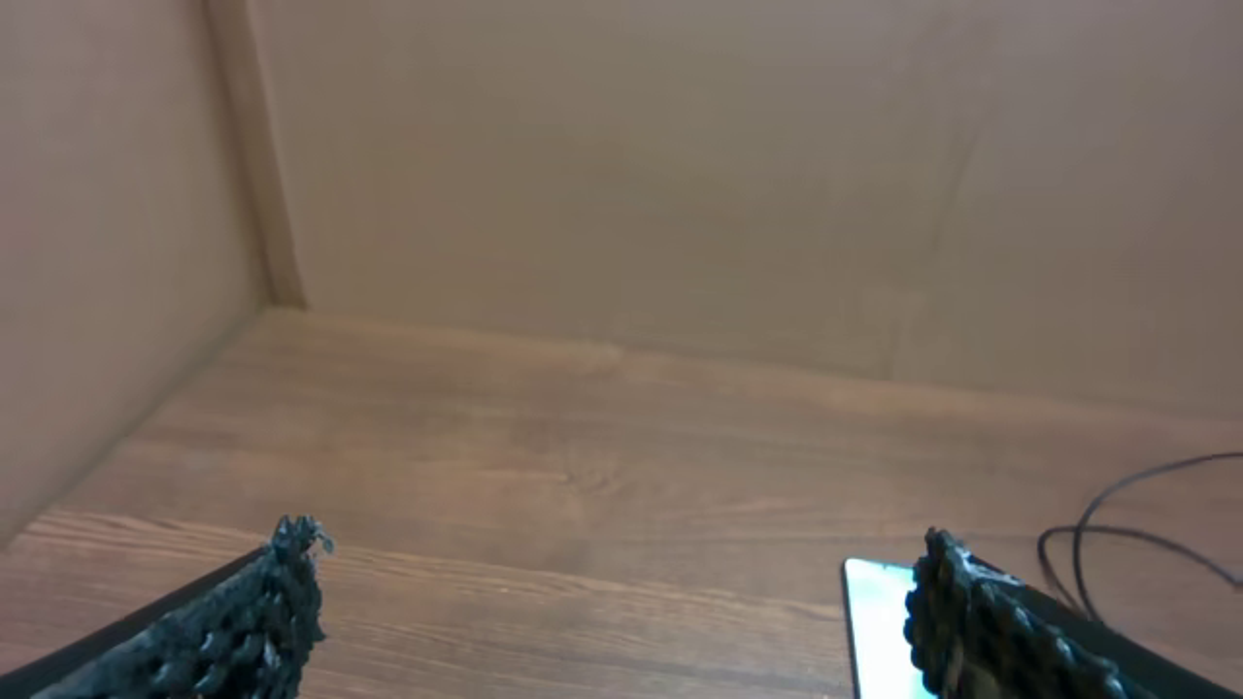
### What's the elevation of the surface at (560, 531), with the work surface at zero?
roughly 0.000 m

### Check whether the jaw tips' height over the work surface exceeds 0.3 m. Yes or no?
yes

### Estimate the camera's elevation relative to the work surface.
roughly 0.488 m

